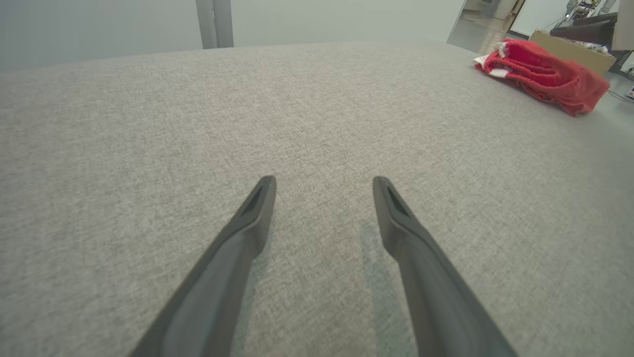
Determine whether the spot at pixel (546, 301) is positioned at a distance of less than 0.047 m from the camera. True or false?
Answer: false
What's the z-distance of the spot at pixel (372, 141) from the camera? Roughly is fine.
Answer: ~0.17 m
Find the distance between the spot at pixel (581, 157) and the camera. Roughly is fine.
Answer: ~0.22 m
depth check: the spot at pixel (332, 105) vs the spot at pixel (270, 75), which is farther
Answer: the spot at pixel (270, 75)
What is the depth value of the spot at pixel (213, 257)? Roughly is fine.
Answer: ~0.07 m
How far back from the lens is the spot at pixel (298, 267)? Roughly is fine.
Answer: ~0.10 m
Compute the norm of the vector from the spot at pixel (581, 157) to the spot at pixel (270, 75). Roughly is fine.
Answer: ~0.31 m
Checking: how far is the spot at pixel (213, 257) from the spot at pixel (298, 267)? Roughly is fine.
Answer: ~0.04 m
